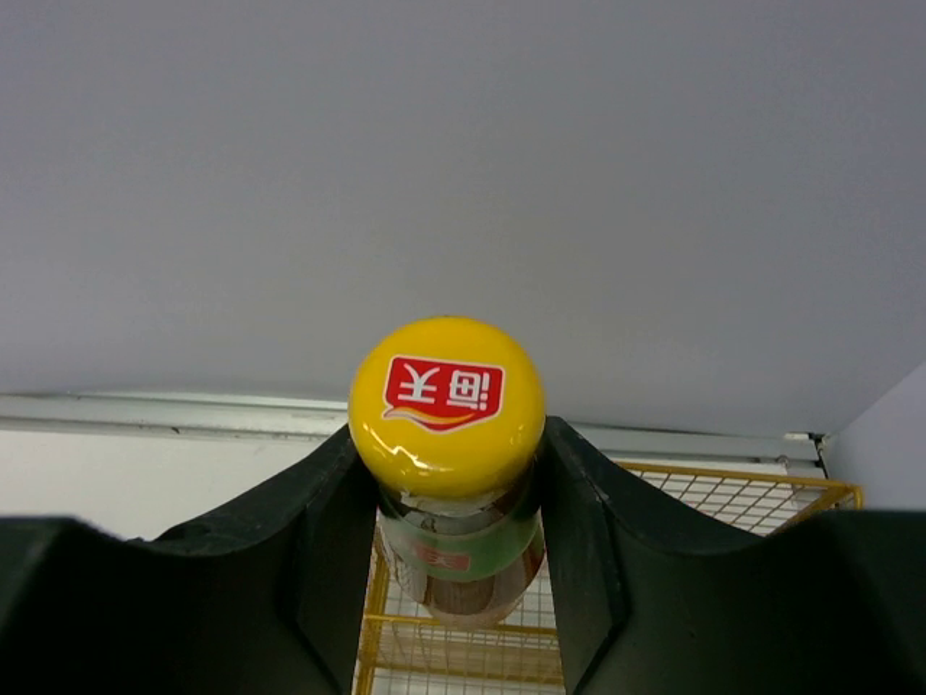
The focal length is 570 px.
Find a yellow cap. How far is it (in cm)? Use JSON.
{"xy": [444, 416], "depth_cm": 9.6}
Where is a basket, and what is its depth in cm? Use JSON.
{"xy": [410, 655], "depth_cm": 42.2}
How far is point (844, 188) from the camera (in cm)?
31.9
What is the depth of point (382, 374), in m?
0.102
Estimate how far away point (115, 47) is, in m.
0.271
